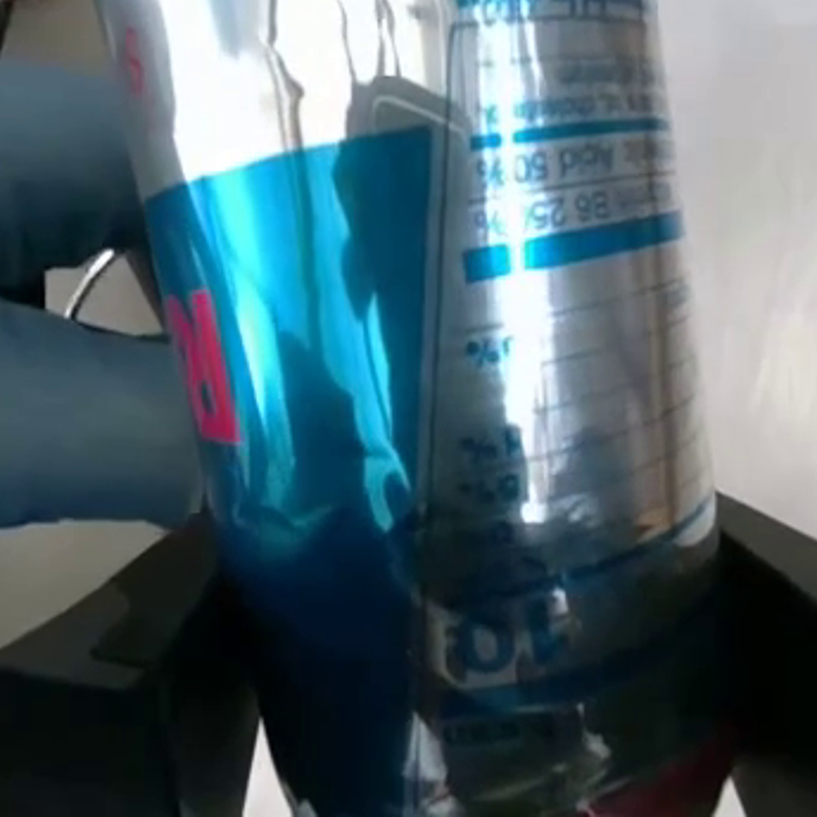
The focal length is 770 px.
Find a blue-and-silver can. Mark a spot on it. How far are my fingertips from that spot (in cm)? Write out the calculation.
Where the fingertips would meet: at (482, 517), depth: about 10.9 cm
Blue-and-silver can: at (397, 115), depth: about 6.4 cm
Forward = object depth - fingertip depth = 6.4 - 10.9 = -4.5 cm
Right of the fingertips: about -1.1 cm
Down from the fingertips: about -4.1 cm
Straight-line distance = sqrt(forward^2 + right^2 + down^2) = sqrt((-4.5)^2 + (-1.1)^2 + (-4.1)^2) = 6.2 cm
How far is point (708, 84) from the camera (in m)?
0.22
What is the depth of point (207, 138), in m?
0.07
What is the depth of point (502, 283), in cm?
6.6
